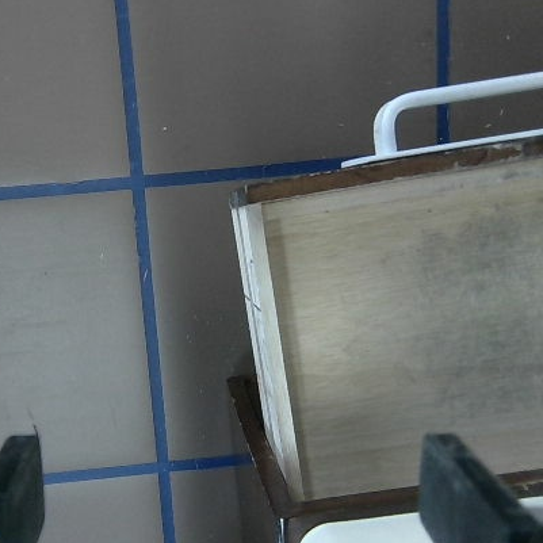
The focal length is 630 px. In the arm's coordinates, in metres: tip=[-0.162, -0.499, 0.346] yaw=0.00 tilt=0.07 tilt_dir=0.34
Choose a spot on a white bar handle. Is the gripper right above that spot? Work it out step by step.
White bar handle: at (438, 99)
Spot straight below the gripper: (181, 256)
Offset right in the image ≈ 0.133 m
Offset up in the image ≈ 0.101 m
Image right, in the arm's axes = (cos(yaw), sin(yaw)) = (cos(0.00), sin(0.00)) = (1.000, 0.000)
Image up, in the arm's axes = (-sin(yaw), cos(yaw)) = (0.000, 1.000)
Move = offset right × image right + offset up × image up = 0.133 × (1.000, 0.000) + 0.101 × (0.000, 1.000) = (0.133, 0.101) m
Target = tip + move = (-0.162, -0.499) + (0.133, 0.101) = (-0.029, -0.398) m
Distance to move = √(0.133² + 0.101²) = 0.167 m
Lined up (within 0.02 m)? 0.167 ≥ 0.02, so no
